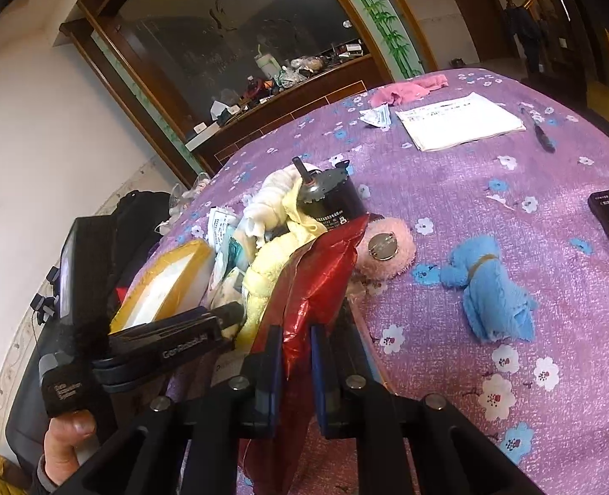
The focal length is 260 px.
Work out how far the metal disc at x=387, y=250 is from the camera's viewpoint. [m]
0.189 m.
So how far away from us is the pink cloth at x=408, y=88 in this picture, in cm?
47.9 cm.
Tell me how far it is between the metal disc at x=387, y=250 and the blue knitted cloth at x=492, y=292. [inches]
3.6 in.
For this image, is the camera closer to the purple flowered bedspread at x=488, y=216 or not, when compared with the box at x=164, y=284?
Yes.
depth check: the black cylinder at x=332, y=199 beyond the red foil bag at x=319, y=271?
Yes.
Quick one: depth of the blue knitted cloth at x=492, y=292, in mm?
110 mm.
